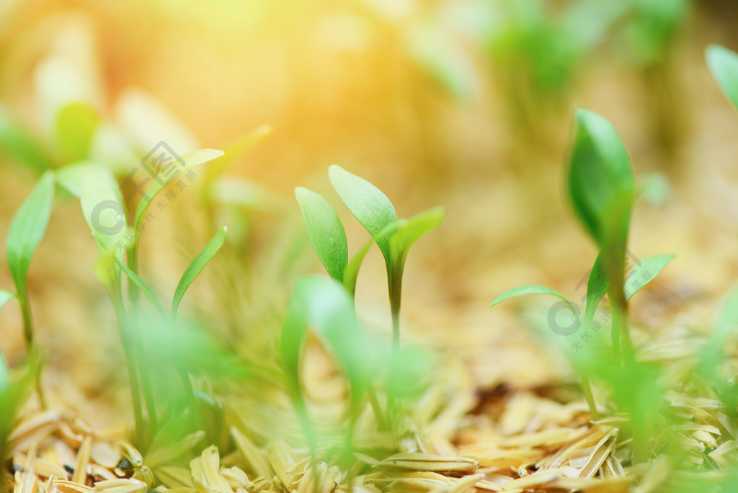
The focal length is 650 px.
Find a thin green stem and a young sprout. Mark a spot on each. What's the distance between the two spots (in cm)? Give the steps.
Thin green stem: at (141, 347), depth ≈ 8.8 cm
Young sprout: at (610, 234), depth ≈ 8.1 cm
Gap in the image plane ≈ 6.3 cm
Depth gap = 8.8 − 8.1 = 0.7 cm
Total distance = √(gap in the image plane² + depth gap²) = √(6.3² + 0.7²) = 6.3 cm
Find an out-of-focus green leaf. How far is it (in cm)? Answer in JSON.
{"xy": [602, 180], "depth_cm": 8.9}
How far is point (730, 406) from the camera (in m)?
0.084
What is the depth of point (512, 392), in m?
0.110
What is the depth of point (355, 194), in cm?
8.3
